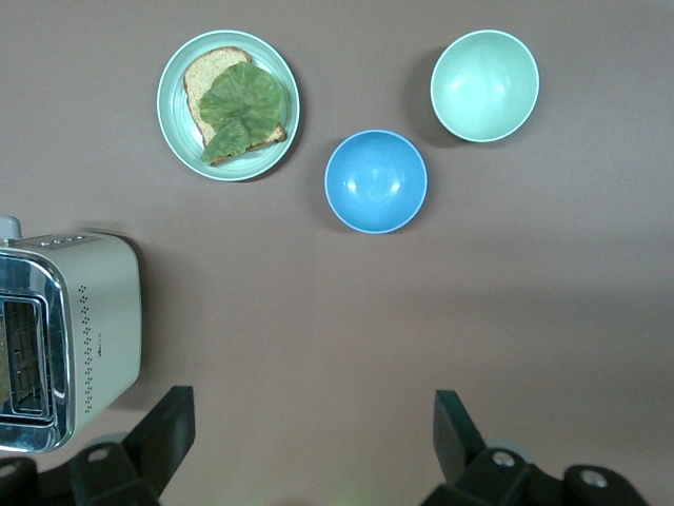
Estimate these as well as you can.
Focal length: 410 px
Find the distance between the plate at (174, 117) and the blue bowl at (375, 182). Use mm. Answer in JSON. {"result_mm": 299}
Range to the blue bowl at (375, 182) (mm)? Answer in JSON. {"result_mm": 579}
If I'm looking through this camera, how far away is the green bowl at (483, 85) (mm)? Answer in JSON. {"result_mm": 557}
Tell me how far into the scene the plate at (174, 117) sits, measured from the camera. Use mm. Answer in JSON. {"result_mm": 574}
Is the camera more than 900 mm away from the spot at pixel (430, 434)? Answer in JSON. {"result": false}
